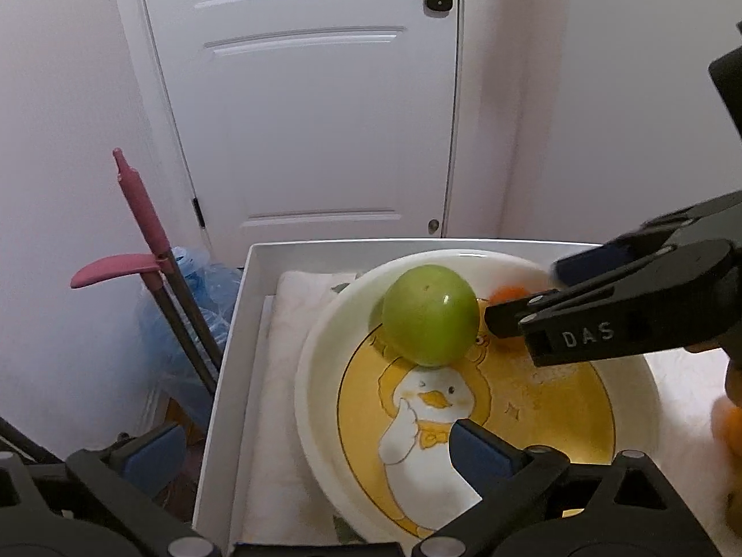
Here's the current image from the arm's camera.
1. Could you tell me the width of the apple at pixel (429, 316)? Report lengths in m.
roughly 0.057 m
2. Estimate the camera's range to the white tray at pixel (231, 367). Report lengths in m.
The white tray at pixel (231, 367) sits about 0.216 m away.
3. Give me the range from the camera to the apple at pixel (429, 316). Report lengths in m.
0.211 m or so.
